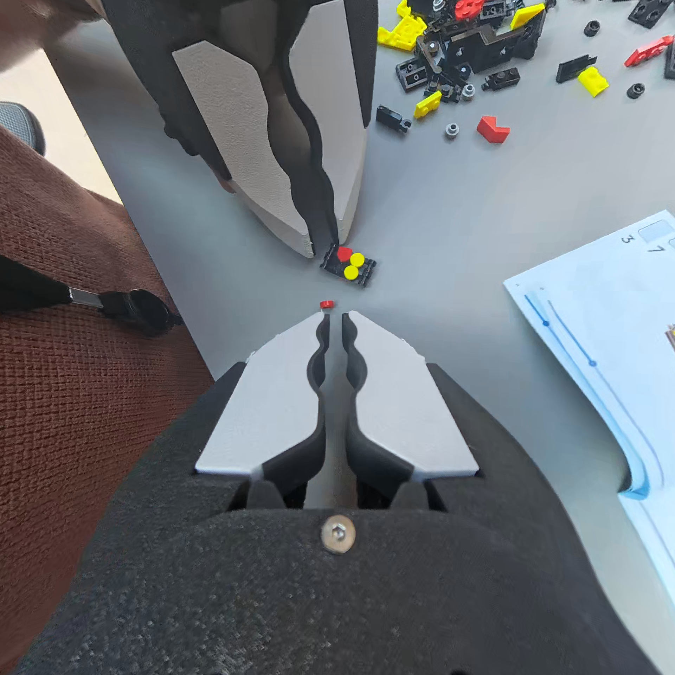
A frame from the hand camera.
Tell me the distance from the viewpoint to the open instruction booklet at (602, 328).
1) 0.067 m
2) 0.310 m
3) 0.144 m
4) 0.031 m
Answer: 3) 0.144 m
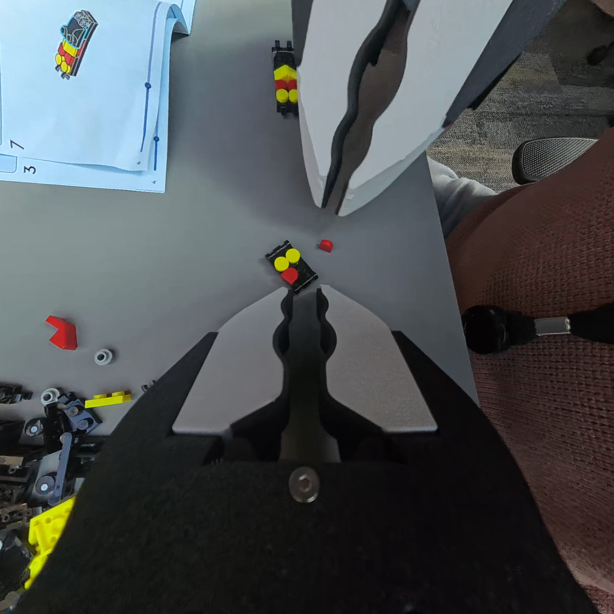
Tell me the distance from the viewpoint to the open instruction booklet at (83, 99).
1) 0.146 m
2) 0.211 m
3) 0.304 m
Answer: 1) 0.146 m
